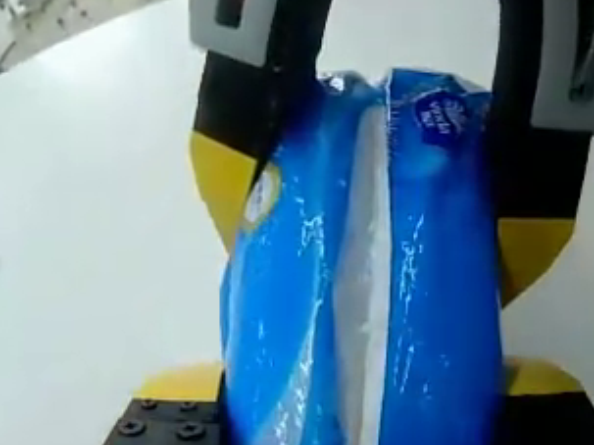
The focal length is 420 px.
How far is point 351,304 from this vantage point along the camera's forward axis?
3.34 inches

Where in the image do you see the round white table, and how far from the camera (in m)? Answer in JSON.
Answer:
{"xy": [36, 255], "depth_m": 0.342}

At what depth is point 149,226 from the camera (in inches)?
12.67

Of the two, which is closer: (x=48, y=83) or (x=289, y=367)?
(x=289, y=367)

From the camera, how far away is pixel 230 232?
12.3cm

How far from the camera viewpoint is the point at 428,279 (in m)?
0.084

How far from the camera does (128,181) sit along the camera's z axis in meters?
0.358

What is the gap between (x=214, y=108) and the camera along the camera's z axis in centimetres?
10.1

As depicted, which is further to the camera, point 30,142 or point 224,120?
point 30,142

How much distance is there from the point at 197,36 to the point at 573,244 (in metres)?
0.248

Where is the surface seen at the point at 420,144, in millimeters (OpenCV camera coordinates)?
(31, -19, 99)

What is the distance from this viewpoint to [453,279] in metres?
0.083

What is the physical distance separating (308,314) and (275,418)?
2.3 cm

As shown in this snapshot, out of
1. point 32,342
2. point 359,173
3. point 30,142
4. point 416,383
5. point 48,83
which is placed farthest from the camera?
point 48,83

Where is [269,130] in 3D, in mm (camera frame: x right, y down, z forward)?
(-7, -23, 101)

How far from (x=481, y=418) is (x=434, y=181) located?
2.16 inches

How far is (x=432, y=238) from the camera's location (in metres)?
0.088

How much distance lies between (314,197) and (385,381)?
0.045 metres
